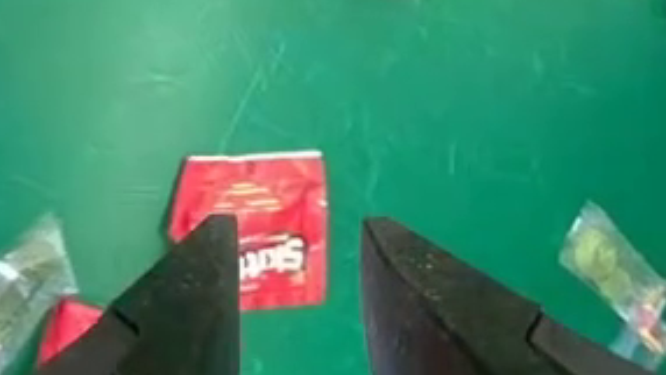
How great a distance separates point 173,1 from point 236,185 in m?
0.089

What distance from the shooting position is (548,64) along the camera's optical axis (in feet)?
1.395

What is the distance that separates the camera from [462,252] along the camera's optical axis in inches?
16.23

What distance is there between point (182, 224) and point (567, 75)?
0.231 m

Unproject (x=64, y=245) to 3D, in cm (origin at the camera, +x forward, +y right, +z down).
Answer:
(31.7, -11.6, 2.5)

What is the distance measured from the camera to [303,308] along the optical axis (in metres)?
0.374

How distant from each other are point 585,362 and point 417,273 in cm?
2.3

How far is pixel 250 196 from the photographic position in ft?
1.148

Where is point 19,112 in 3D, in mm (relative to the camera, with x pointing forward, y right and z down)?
(306, -133, -31)

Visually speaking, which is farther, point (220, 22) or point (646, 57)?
point (646, 57)

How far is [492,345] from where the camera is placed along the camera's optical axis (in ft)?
0.237

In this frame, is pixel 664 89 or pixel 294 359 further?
pixel 664 89

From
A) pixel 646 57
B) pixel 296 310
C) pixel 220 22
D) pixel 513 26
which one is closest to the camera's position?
pixel 220 22

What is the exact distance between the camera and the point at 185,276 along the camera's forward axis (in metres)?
0.084

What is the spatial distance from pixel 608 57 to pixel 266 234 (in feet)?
0.745

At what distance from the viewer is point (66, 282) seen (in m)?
0.316

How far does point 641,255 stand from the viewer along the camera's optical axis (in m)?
0.466

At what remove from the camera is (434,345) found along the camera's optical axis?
3.23 inches

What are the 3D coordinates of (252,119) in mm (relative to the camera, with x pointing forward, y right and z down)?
(353, -38, -32)

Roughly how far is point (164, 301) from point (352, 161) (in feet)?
0.997

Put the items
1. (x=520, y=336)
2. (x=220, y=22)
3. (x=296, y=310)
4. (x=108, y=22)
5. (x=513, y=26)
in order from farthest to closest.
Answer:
(x=513, y=26) → (x=296, y=310) → (x=220, y=22) → (x=108, y=22) → (x=520, y=336)

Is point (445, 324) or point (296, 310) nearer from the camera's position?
point (445, 324)
